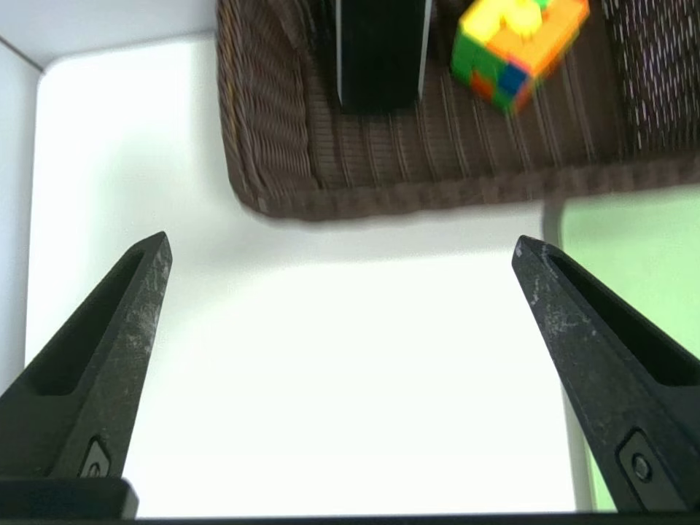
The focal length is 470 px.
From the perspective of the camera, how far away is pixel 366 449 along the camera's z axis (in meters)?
0.336

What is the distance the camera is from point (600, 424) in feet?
0.307

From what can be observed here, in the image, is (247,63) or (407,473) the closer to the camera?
(247,63)

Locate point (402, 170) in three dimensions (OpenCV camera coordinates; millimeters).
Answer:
(39, -68, 357)

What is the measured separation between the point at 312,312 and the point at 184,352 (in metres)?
0.107

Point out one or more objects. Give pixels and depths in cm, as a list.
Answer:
- multicoloured cube (517, 44): 30.5 cm
- black slab (380, 51): 31.7 cm

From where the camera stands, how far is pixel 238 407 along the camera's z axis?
13.77 inches

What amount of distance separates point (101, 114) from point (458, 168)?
12.37 inches

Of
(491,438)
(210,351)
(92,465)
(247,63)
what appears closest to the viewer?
(92,465)

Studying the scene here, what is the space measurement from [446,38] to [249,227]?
213mm

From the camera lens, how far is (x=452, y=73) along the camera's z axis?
1.203 feet

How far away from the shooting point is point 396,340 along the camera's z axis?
0.348 meters

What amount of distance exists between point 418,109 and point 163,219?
0.224 metres

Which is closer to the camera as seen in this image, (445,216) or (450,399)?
(450,399)

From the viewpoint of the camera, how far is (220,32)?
28.3 centimetres

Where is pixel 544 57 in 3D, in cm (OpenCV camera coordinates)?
(12.0, -12.8, 30.4)

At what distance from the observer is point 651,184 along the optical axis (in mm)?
256

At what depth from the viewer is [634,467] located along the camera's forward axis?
84 millimetres
